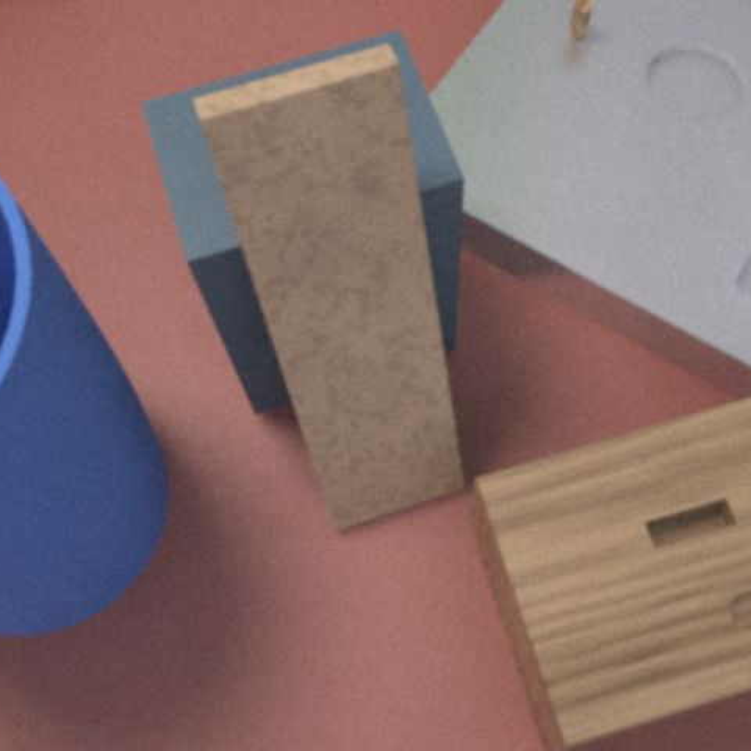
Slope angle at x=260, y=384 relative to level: 90°
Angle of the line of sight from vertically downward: 23°
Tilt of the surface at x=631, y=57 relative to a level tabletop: 0°
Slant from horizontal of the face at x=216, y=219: 0°
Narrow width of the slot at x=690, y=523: 0.7 cm
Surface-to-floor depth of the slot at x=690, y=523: 0.8 cm
